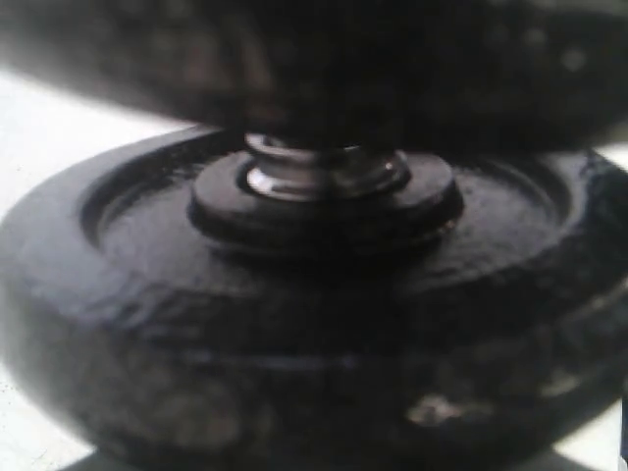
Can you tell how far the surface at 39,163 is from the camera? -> 18.6 cm
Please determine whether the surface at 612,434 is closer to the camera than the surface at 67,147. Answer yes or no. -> no
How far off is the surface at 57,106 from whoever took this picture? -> 18.7 cm
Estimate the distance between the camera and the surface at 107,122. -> 18.9 cm
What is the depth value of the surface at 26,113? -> 18.6 cm
